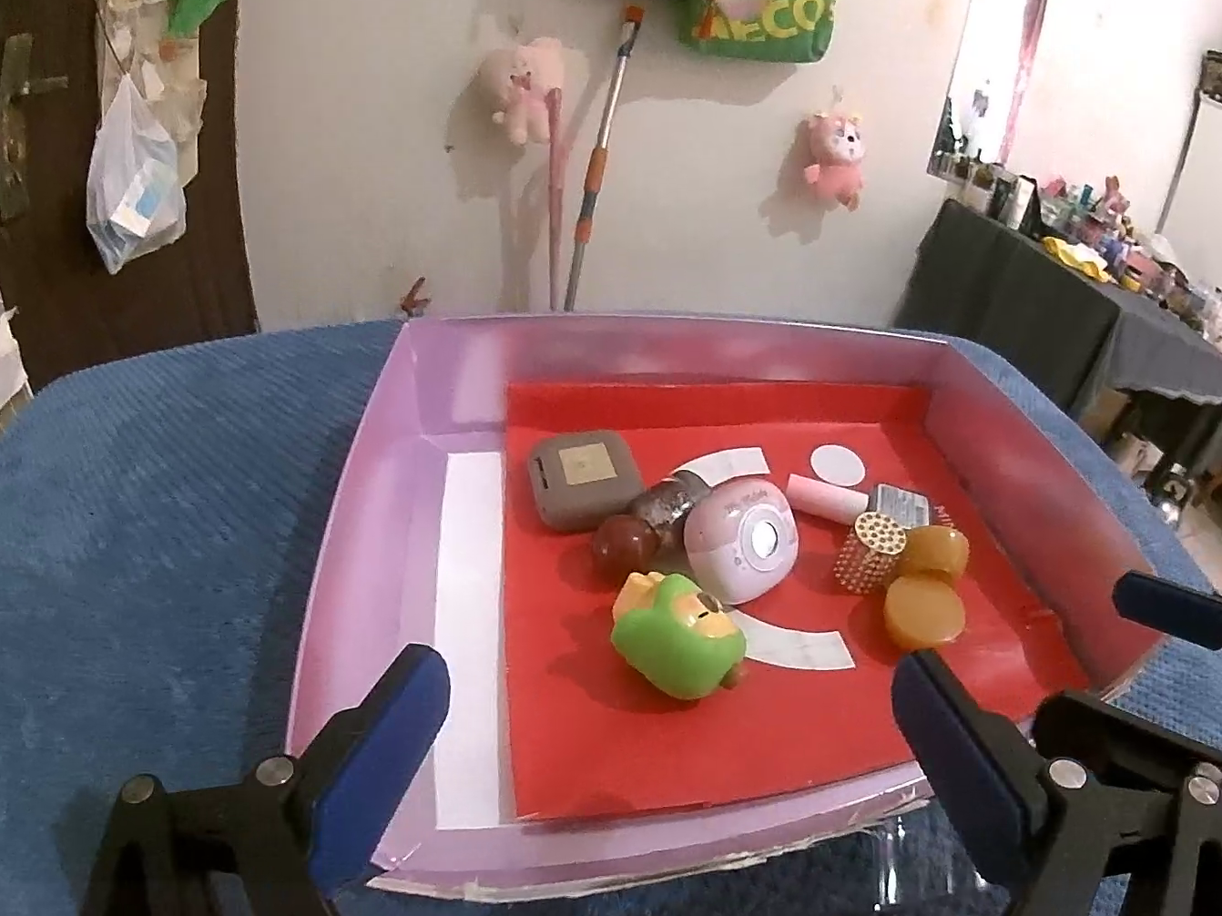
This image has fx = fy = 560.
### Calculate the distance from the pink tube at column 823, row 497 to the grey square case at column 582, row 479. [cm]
I'd say 11.5 centimetres.

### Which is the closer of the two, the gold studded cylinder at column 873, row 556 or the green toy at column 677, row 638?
The green toy.

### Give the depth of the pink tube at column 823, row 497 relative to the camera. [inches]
10.5 inches, roughly.

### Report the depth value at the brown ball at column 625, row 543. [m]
0.219 metres, roughly.

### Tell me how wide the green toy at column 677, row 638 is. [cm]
Just about 4.7 centimetres.

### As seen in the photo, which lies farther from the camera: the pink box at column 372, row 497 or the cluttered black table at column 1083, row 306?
Probably the cluttered black table.

